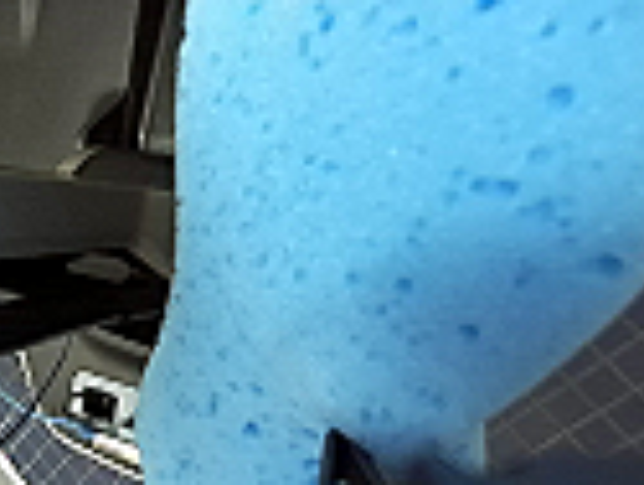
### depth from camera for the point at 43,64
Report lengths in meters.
~0.420 m.

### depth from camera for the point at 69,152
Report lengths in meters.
~0.416 m.

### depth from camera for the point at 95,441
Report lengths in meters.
~0.418 m.

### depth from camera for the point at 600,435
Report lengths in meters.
~0.591 m.

